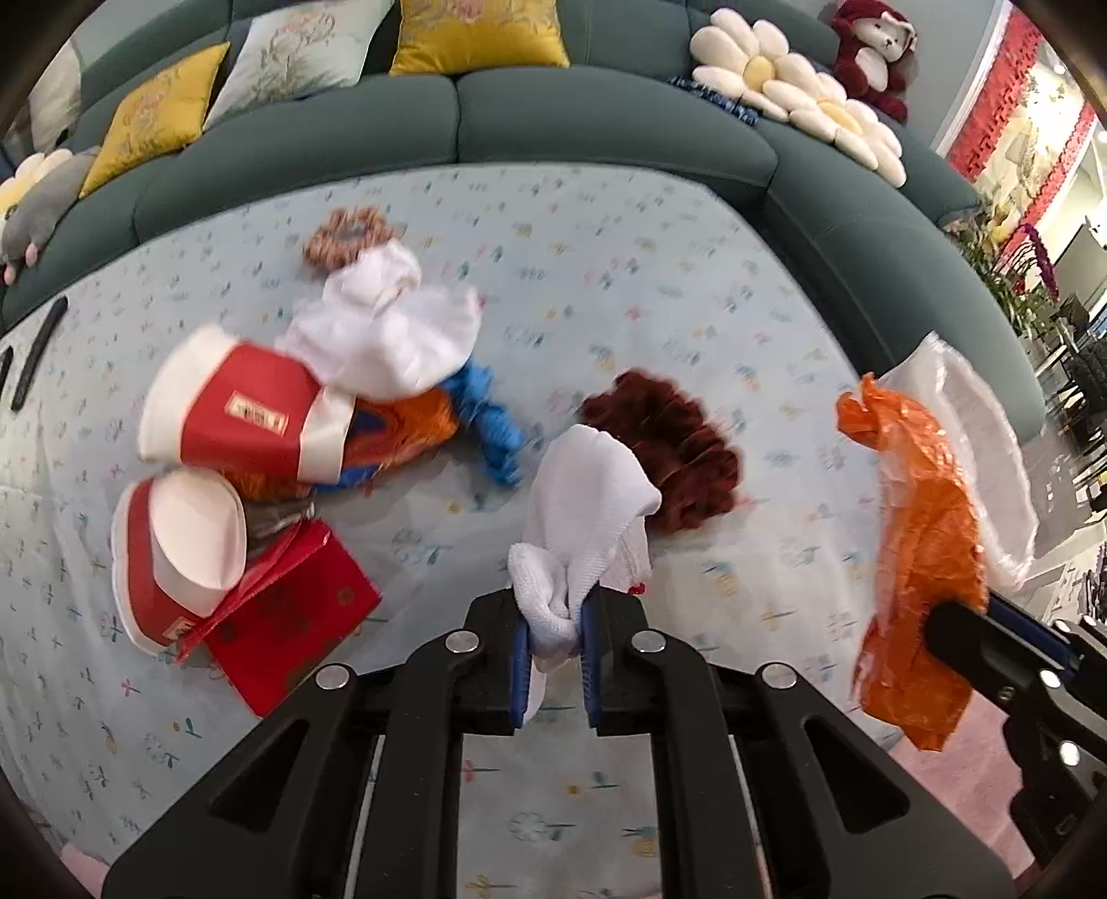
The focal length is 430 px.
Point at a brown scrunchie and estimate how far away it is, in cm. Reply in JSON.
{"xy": [671, 442], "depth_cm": 19.7}
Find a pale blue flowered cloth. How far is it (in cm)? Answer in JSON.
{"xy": [623, 276], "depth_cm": 28.3}
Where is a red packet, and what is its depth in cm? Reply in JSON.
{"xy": [290, 622], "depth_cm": 14.6}
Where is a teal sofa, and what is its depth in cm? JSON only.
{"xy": [609, 117], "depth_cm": 62.2}
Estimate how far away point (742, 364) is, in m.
0.258
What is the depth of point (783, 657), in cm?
17.1
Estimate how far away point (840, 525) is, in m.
0.211
